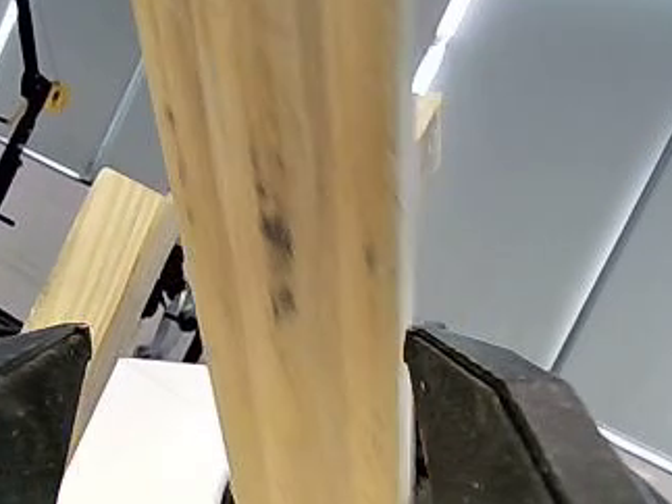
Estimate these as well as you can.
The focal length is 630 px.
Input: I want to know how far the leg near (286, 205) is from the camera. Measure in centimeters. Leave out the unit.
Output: 10.6
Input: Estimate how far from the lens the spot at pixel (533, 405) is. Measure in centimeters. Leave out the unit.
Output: 7.2
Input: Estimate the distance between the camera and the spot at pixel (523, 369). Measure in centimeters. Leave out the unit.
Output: 7.9
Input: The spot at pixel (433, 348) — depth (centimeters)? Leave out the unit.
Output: 8.9
